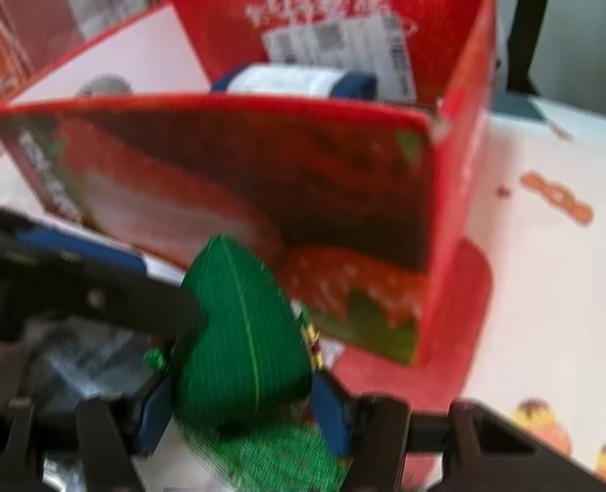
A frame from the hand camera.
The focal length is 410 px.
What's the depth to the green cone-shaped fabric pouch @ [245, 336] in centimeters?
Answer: 12.8 cm.
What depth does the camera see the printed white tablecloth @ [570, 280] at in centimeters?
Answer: 20.3 cm.
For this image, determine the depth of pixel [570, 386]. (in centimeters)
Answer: 16.1 cm.
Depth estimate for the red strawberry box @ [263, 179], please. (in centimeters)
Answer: 14.3 cm.
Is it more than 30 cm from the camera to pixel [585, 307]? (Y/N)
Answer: N.
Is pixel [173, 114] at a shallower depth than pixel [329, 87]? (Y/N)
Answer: Y.
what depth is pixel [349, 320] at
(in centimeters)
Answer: 18.2 cm.
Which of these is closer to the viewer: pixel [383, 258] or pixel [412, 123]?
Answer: Pixel [412, 123].
